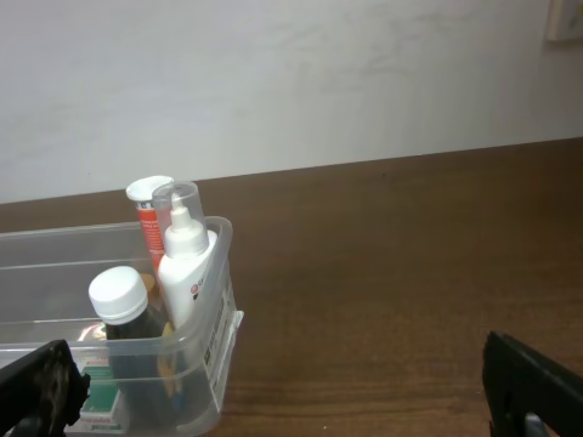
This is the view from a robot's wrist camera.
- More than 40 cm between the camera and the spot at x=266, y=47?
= Yes.
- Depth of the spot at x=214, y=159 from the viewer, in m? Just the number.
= 0.621
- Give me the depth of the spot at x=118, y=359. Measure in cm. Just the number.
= 21.7
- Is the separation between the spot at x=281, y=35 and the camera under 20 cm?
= No.
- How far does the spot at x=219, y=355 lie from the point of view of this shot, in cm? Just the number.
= 26.8
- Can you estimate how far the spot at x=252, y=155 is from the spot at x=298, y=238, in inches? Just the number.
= 8.7
